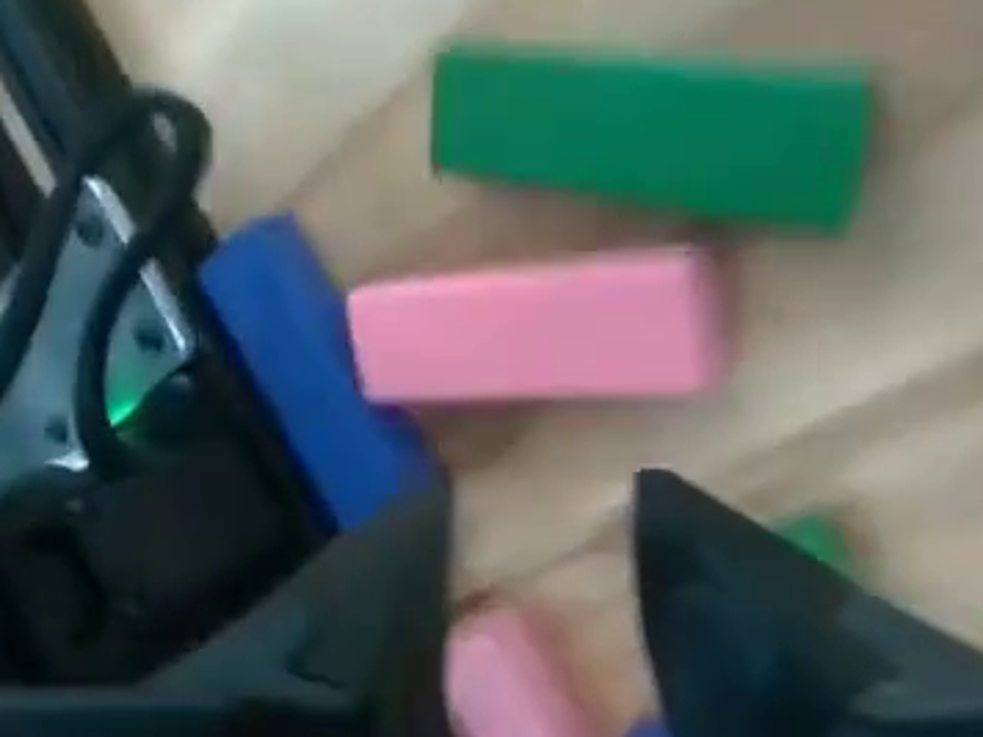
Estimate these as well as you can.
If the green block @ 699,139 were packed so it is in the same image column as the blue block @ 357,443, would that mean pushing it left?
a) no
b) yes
b) yes
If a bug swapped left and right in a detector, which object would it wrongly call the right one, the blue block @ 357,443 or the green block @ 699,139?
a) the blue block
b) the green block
a) the blue block
